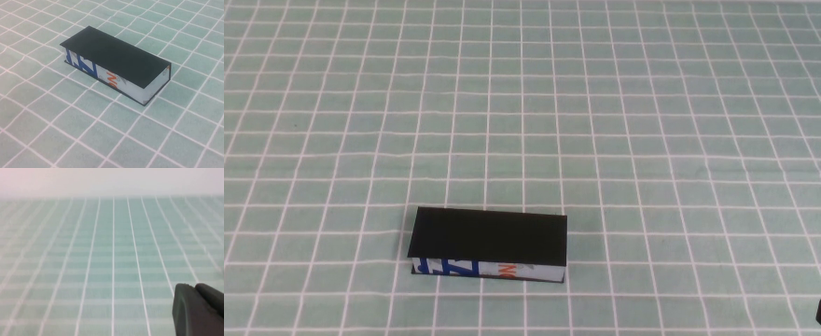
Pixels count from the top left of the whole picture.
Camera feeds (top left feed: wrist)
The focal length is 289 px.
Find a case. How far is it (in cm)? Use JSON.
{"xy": [115, 64], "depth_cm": 43.2}
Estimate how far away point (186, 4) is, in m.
0.644
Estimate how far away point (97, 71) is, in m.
0.446
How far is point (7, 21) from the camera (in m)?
0.591
